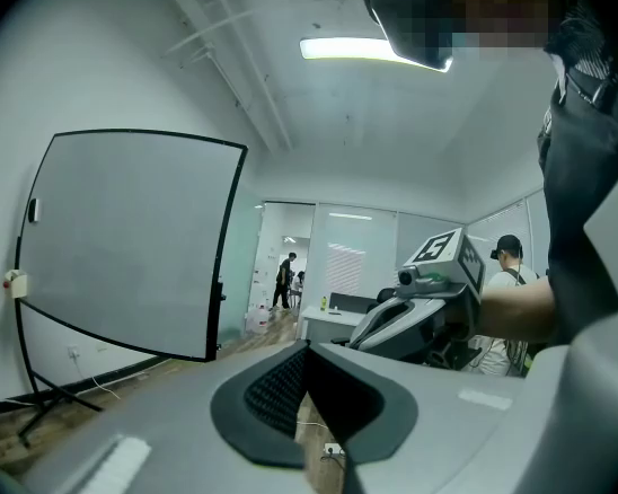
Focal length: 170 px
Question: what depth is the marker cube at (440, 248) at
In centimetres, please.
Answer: 17.1 cm

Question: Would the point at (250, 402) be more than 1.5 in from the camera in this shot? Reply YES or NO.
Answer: YES

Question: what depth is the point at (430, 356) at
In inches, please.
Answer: 5.4 in

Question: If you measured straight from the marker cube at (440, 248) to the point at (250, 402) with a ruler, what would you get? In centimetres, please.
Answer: 22.4 cm

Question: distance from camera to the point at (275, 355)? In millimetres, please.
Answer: 86 mm

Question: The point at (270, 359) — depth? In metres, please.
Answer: 0.081 m

